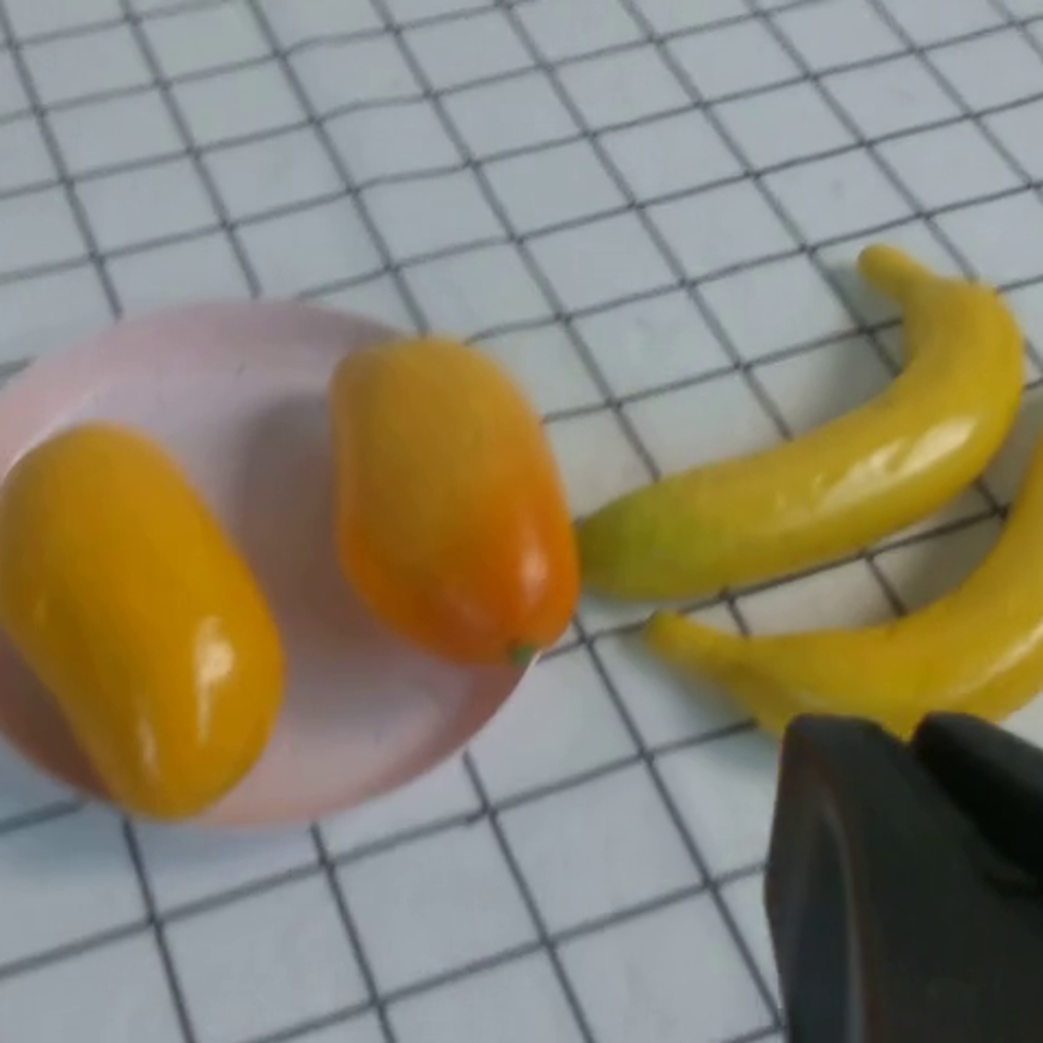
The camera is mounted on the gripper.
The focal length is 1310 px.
[request] In a Ken Burns effect going from the yellow fruit at [122, 592] to the banana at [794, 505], does the view drift right or left?
(A) left
(B) right
[reply] (B)
[request] After a horizontal flip of the picture, would the banana sit further to the left or right than the yellow fruit at [122, 592]?
(A) left
(B) right
[reply] (A)
[request] To push the pink plate at [224, 381] aside, should the gripper travel along the left or right part of the frame?
(A) left
(B) right
[reply] (A)
